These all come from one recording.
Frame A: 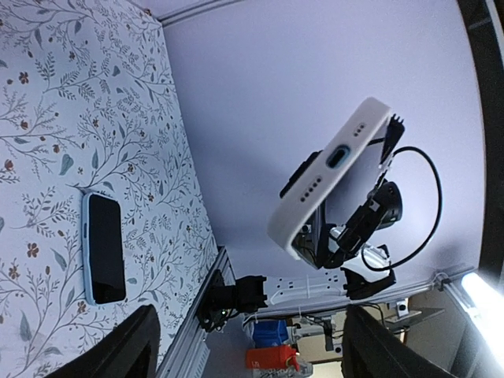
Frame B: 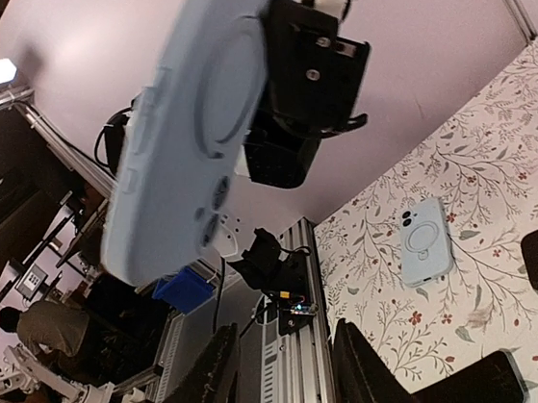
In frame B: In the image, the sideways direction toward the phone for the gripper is right.
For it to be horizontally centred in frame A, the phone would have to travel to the right.
